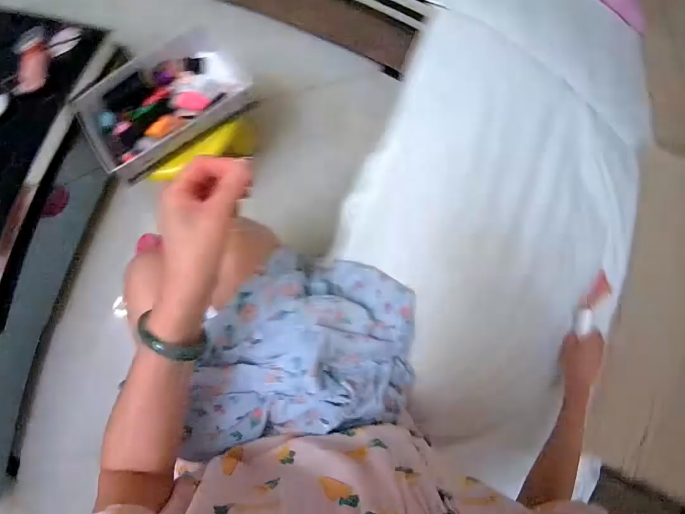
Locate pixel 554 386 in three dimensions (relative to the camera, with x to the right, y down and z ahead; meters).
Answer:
(0.362, 0.217, 0.558)

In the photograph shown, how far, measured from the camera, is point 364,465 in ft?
1.17

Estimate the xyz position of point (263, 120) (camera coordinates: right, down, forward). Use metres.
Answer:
(-0.208, -0.368, 0.989)

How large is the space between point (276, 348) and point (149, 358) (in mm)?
184

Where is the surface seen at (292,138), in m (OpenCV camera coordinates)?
(-0.129, -0.318, 1.005)

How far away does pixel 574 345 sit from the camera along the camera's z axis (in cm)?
58.1

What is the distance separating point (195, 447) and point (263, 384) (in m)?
0.12

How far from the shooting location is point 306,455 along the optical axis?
0.40 meters

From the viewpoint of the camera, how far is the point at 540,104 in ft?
2.10

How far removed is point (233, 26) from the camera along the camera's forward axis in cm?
91.0

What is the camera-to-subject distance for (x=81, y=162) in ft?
2.23

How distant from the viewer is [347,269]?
22.19 inches

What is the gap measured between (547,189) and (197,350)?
2.026ft

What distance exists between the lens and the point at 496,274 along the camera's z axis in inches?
23.01

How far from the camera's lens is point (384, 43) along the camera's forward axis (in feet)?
3.04
